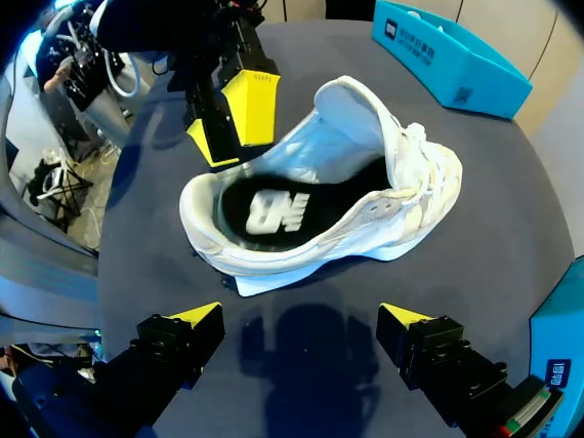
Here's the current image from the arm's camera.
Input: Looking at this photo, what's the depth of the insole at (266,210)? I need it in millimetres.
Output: around 179 millimetres
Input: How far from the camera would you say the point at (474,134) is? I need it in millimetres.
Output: around 274 millimetres
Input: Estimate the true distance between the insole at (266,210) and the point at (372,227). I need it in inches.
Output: around 3.4 inches
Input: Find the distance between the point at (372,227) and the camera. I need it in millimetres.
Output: around 142 millimetres
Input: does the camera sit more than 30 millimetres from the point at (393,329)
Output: yes
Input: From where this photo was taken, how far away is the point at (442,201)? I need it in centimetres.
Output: around 17.0 centimetres
